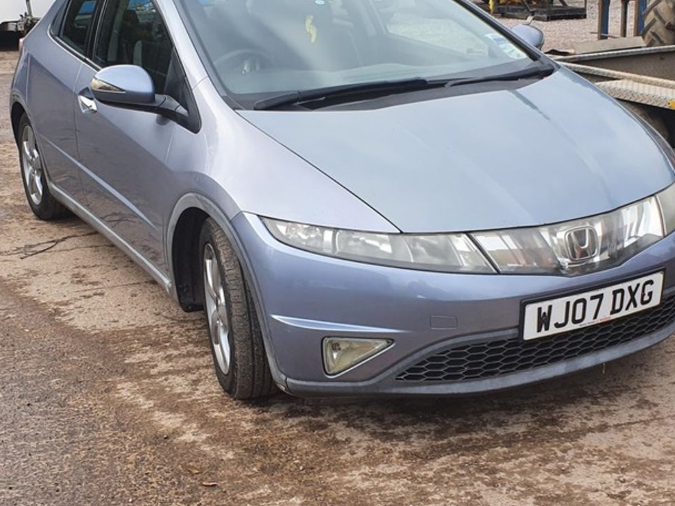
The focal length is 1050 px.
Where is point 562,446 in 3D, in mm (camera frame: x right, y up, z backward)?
(750, -641, -3572)

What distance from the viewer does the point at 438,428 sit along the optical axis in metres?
3.71

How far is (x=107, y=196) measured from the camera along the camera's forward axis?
4819 millimetres

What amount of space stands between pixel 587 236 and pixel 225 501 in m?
1.43

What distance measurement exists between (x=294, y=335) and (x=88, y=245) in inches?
110

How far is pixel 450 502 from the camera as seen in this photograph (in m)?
3.26

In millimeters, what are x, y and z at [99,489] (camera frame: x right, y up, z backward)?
(-760, -750, -3372)

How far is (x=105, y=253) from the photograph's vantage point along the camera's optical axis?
226 inches

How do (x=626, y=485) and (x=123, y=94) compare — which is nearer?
(x=626, y=485)

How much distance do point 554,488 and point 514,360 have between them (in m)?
0.41

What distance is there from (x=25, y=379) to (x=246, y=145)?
54.5 inches

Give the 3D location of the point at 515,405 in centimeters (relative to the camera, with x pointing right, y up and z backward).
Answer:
(64, -55, -385)

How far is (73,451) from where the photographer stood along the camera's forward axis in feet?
11.9

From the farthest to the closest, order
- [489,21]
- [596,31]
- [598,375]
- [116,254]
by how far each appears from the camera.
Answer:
1. [596,31]
2. [116,254]
3. [489,21]
4. [598,375]

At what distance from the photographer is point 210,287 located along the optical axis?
3.96 m

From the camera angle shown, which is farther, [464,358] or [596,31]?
[596,31]

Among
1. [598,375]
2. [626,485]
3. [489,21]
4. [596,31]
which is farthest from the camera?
[596,31]

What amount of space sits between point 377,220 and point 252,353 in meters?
0.73

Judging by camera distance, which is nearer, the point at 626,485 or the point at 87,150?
the point at 626,485

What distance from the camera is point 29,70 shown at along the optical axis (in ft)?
19.3

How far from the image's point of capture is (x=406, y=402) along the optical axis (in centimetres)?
391

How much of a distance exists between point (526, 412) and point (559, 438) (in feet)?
0.67

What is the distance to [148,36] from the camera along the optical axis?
451 centimetres
